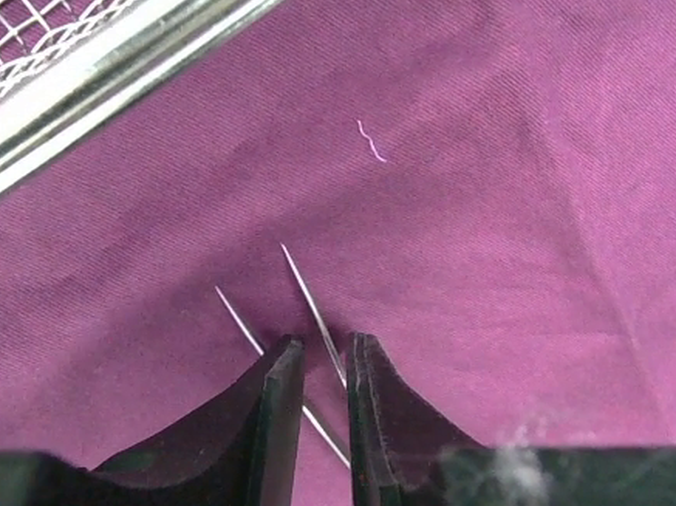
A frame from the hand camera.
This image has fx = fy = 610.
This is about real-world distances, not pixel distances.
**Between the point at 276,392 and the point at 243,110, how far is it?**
5.8 cm.

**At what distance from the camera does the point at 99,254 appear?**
12.8 cm.

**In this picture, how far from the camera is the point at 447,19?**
12.6 cm.

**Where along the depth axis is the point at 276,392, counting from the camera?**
10.2 cm.

